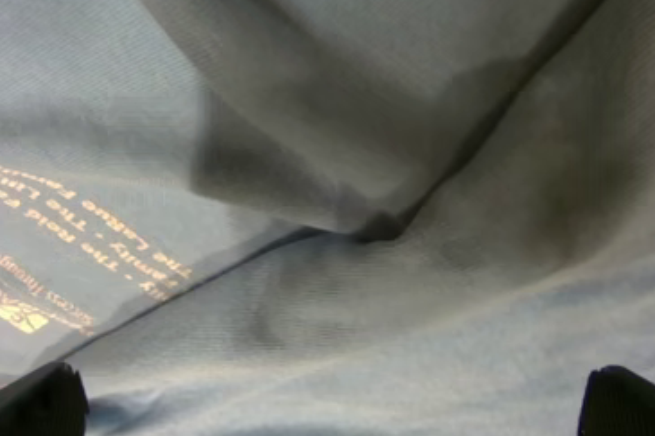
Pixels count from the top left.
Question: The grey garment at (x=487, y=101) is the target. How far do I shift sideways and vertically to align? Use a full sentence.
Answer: Aligning the claw with the grey garment at (x=487, y=101) in the end effector's frame takes 30 millimeters right and 39 millimeters up.

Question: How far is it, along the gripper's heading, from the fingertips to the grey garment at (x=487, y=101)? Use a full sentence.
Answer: Projected onto the approach axis, the distance from the fingertips to the grey garment at (x=487, y=101) comes to 37 millimeters.

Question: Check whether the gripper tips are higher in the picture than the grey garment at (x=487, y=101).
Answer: No.

